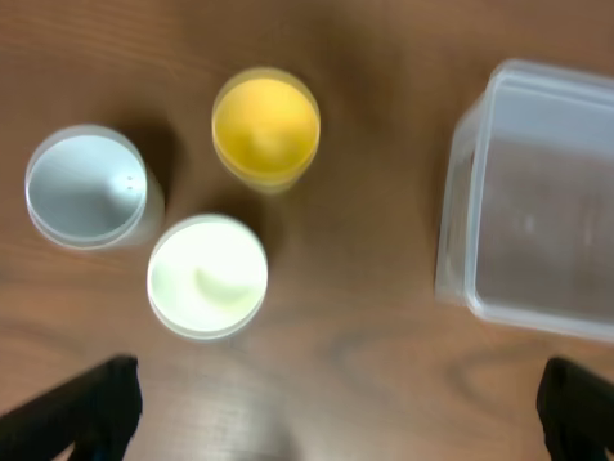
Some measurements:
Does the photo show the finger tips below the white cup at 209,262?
Yes.
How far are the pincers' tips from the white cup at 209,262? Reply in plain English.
The gap from the gripper tips to the white cup at 209,262 is around 27.0 centimeters.
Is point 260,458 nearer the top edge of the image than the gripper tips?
No.
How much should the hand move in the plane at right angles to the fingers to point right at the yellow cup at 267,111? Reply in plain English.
In the plane at right angles to the fingers, the tool must move to align with the yellow cup at 267,111 by 5.3 centimeters to the left and 1.0 centimeters up.
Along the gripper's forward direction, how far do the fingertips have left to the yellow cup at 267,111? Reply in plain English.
To be level with the yellow cup at 267,111, the gripper must still advance 27.2 centimeters.
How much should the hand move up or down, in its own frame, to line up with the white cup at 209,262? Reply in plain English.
In the gripper's own frame, the vertical correction needed to align with the white cup at 209,262 is 10.4 centimeters down.
